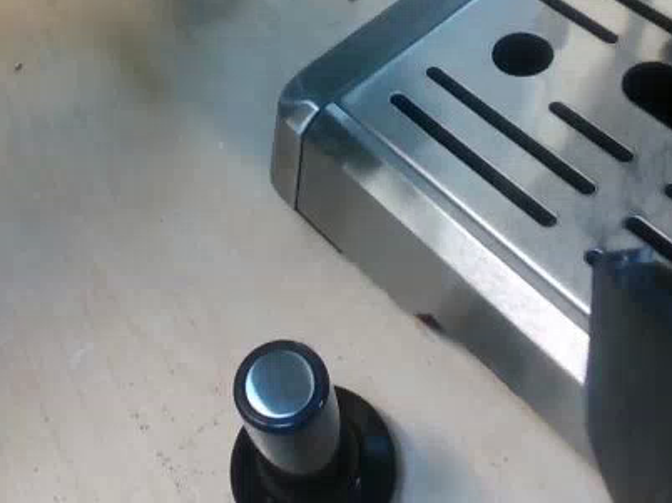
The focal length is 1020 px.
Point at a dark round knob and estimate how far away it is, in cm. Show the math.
Pixel: (285, 395)
Endpoints: (244, 427), (335, 393)
Apparent size = √((335 − 244)² + (427 − 393)²) = 97 px
Actual size ≈ 2.4 cm
Depth = focal length × actual size ÷ apparent size = 1020 × 2.4 ÷ 97 = 25.2 cm
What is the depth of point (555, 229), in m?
0.28
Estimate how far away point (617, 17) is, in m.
0.33
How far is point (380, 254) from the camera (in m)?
0.32
